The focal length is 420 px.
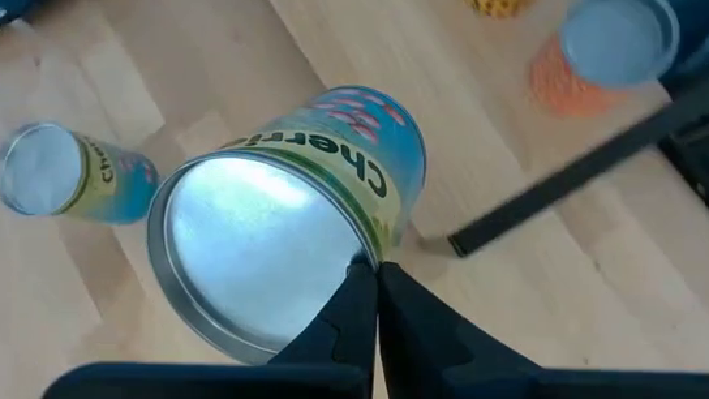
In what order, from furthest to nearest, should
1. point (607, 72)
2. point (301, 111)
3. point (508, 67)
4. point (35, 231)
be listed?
point (35, 231) → point (508, 67) → point (607, 72) → point (301, 111)

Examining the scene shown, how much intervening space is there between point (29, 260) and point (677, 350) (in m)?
0.554

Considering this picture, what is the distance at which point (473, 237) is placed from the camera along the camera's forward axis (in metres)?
0.171

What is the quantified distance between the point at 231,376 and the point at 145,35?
1.466ft

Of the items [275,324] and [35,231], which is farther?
[35,231]

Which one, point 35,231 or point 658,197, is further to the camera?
point 35,231

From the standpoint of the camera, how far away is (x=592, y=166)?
17.0cm

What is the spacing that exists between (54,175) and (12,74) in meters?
0.214

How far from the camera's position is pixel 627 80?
0.827 feet

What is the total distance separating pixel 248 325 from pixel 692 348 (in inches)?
13.77

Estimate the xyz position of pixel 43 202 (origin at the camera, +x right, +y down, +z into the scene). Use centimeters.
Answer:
(-21.6, 0.2, 27.9)

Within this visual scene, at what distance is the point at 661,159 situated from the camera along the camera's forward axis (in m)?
0.342

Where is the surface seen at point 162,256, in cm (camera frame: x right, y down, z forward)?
(-5.9, 1.7, 12.6)

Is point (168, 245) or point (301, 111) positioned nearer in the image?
point (168, 245)

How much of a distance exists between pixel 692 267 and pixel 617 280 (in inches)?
2.18

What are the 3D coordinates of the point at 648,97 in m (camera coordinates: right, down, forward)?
(0.203, -0.071, 0.302)

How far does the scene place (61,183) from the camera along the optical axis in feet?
0.920

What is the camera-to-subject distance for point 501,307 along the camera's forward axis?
0.336 m

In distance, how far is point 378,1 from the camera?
1.095ft

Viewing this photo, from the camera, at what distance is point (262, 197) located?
0.390ft

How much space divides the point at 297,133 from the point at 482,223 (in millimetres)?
87

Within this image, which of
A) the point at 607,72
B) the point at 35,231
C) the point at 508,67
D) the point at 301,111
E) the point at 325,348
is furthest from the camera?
the point at 35,231

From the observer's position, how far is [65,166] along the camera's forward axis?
11.10 inches
